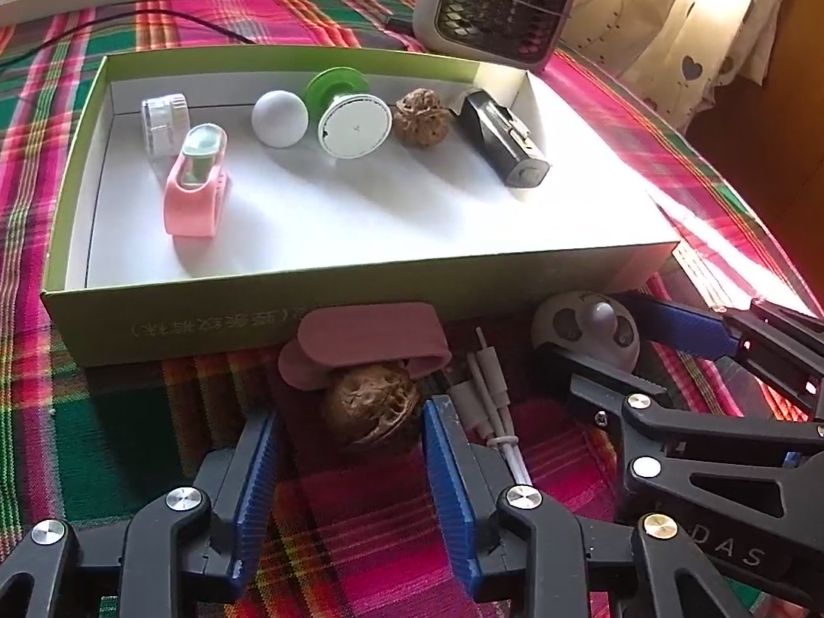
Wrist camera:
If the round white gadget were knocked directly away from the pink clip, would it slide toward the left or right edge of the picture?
right
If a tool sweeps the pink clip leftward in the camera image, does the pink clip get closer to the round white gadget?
no
